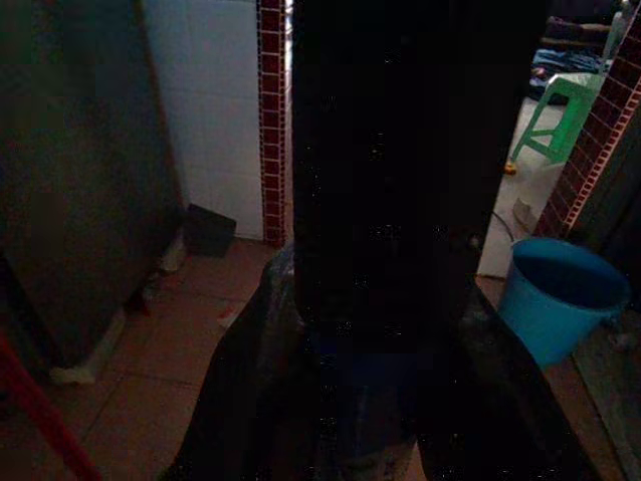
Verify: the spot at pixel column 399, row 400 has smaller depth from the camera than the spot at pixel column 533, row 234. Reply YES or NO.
YES.
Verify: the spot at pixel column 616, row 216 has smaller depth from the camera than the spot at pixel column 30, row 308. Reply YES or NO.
NO.
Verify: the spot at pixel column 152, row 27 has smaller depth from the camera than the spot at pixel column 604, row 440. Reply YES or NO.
NO.
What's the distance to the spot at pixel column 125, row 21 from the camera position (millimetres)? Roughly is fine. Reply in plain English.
About 924 mm from the camera.
